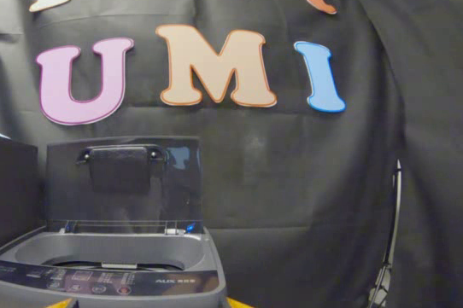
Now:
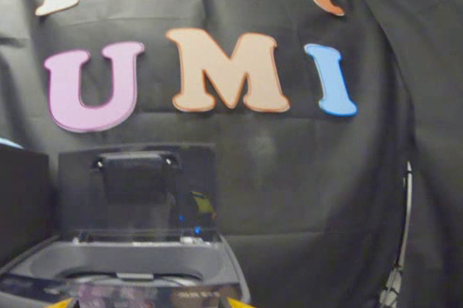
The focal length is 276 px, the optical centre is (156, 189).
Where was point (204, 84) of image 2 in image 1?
[192, 80]
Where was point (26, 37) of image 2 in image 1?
[19, 33]
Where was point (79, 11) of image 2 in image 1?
[71, 8]
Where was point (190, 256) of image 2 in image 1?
[173, 246]
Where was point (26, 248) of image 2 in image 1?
[12, 237]
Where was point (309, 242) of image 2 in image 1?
[295, 237]
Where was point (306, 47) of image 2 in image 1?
[295, 44]
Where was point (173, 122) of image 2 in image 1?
[161, 116]
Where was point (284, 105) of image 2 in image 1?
[271, 100]
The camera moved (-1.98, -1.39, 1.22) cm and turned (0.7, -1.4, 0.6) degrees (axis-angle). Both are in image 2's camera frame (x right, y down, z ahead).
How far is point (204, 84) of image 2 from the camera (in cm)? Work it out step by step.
Match in image 1: (192, 80)
Lens distortion: too large to triangulate
Estimated depth ≈ 75.0 cm
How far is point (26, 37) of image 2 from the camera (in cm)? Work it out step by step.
Match in image 1: (19, 33)
Lens distortion: too large to triangulate
Estimated depth ≈ 75.5 cm
